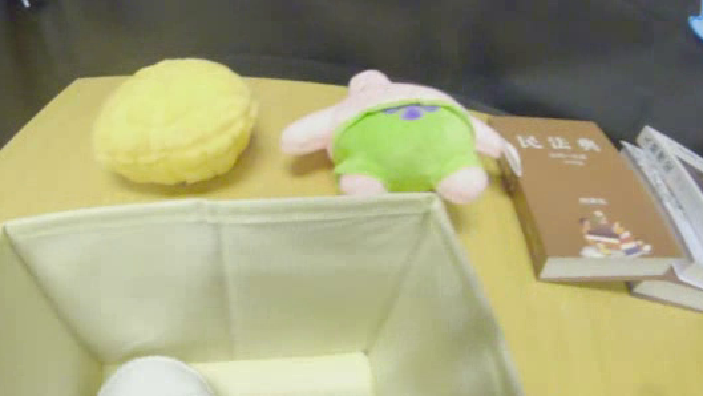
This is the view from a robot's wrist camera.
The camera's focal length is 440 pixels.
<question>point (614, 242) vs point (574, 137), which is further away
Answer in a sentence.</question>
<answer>Of point (614, 242) and point (574, 137), the camera is farther from point (574, 137).</answer>
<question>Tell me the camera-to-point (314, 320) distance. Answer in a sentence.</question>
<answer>The depth of point (314, 320) is 24.8 cm.</answer>
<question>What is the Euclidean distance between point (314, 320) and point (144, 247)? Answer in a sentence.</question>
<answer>Between point (314, 320) and point (144, 247), the distance is 11.5 cm.</answer>
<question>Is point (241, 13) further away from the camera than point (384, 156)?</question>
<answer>yes</answer>
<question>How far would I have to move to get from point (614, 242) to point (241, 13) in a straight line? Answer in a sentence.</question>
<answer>The vector from point (614, 242) to point (241, 13) has a length of 71.5 cm.</answer>
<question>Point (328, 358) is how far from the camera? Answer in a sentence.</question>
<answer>Point (328, 358) sits 28.0 cm from the camera.</answer>
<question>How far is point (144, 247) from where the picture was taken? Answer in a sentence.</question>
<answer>From where the picture was taken, point (144, 247) is about 18.2 cm away.</answer>
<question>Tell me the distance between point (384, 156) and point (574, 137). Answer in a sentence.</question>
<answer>Going straight from point (384, 156) to point (574, 137) covers 34.0 cm.</answer>
